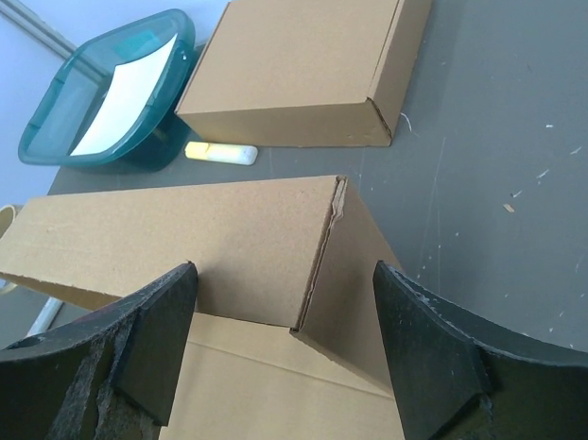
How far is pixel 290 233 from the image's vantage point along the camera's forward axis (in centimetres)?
13.5

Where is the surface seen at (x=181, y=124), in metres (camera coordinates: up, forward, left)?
(0.133, 0.513, 0.155)

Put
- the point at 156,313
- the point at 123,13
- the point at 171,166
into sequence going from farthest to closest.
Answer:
the point at 123,13, the point at 171,166, the point at 156,313

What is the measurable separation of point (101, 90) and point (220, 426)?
66.4 centimetres

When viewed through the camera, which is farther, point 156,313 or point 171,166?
point 171,166

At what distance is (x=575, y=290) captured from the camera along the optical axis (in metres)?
0.234

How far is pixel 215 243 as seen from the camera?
152 millimetres

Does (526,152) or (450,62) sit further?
(450,62)

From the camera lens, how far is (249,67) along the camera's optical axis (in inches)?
16.10

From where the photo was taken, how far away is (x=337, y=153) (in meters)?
0.379

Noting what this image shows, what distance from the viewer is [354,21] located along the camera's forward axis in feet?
1.150

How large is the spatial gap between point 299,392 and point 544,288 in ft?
0.642

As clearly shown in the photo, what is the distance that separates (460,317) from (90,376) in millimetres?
84

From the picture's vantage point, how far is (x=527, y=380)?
5.4cm

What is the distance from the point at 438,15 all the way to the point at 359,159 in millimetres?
178

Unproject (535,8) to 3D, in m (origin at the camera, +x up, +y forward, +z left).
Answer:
(0.191, 0.330, -0.218)

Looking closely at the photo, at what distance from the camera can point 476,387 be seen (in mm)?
69

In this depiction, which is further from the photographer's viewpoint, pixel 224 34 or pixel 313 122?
pixel 224 34

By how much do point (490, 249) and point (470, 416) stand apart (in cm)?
22.6

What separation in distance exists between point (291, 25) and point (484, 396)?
41.5 centimetres

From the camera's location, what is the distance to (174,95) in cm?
46.8

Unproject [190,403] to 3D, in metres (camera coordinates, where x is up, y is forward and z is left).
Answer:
(-0.174, 0.348, 0.098)

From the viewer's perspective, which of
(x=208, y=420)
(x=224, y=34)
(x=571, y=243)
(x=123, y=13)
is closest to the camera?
(x=571, y=243)
